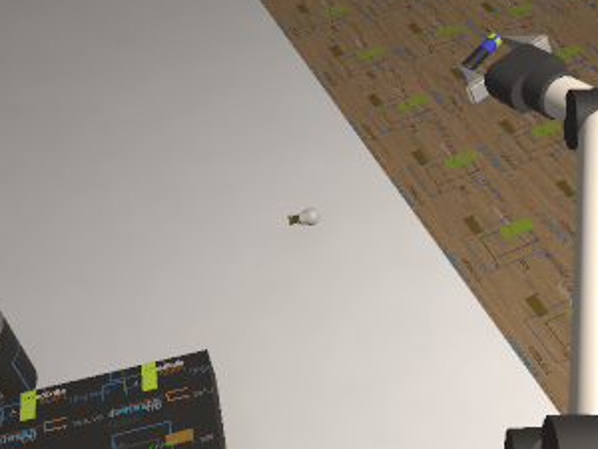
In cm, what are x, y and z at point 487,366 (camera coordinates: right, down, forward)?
(20.7, 15.5, 84.5)

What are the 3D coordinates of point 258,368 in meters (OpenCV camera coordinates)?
(-0.042, 0.156, 0.877)

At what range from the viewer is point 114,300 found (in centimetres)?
96.4

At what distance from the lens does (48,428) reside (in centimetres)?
79.0

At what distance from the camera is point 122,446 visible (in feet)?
2.518

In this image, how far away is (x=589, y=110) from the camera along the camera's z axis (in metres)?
0.748

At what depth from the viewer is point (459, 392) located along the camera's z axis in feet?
2.715

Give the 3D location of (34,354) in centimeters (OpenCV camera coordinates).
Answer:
(-28.8, 14.3, 92.3)

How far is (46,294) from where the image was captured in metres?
0.981

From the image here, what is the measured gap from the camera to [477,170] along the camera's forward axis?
94.68 inches

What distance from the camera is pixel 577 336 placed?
53.3cm

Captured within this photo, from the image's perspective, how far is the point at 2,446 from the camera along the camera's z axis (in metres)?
0.783
